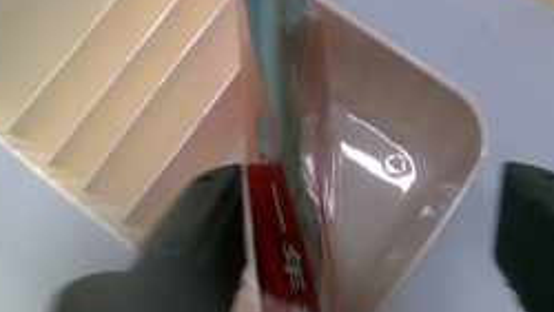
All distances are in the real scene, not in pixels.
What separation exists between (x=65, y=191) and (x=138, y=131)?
0.047 metres

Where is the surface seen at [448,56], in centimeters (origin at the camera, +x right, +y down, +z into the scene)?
(10.7, -6.2, 29.3)

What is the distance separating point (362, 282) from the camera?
260mm

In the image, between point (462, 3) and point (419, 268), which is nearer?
point (419, 268)

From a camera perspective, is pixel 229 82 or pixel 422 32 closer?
pixel 229 82

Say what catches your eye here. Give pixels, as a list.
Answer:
- pouch [289, 237]

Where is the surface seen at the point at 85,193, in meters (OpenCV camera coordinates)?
(-0.094, 0.019, 0.251)

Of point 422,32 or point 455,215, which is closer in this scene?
point 455,215

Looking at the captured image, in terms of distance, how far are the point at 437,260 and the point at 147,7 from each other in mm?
209

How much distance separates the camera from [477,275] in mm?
261

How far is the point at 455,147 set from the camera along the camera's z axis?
0.219 metres

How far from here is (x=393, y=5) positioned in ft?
0.999

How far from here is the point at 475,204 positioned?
0.884ft

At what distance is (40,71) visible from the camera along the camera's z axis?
10.56 inches

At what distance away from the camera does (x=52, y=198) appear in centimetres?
31.2

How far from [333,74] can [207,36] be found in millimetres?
69

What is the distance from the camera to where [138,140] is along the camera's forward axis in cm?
25.2

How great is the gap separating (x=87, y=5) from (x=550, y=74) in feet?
0.880
